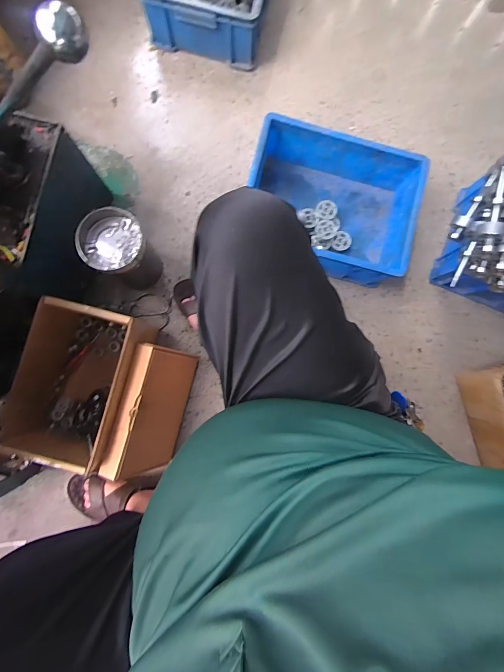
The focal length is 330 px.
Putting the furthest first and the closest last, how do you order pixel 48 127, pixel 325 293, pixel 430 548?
pixel 48 127
pixel 325 293
pixel 430 548

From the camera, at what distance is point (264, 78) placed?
3.063 feet

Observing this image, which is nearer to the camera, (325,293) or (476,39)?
(325,293)

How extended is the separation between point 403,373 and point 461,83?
0.88 metres

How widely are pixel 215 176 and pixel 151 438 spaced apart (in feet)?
2.29

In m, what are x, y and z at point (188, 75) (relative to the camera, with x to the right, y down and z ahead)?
(-0.179, -0.732, 0.932)

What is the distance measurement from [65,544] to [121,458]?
21.4 centimetres

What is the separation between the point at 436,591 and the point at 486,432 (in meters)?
0.79

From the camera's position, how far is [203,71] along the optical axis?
3.069 ft

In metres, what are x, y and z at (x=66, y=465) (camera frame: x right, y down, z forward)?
(-0.356, 0.248, 0.635)

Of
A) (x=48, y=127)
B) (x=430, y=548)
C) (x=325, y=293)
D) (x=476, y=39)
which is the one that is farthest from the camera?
(x=476, y=39)

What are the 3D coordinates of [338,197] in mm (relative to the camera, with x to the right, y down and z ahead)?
(239, -382, 915)

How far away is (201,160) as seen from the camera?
0.91m

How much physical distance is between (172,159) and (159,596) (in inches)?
37.38

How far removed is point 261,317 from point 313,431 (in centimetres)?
13.4

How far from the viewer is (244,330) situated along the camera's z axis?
15.30 inches

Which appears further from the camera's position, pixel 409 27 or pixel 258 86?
pixel 409 27

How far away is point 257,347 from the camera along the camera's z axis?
400 mm

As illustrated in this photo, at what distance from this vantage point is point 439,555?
18.0cm

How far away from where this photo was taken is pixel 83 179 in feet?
2.40

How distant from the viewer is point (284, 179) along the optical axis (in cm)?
90.9

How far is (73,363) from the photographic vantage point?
81.0 cm

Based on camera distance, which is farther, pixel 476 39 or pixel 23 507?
pixel 476 39
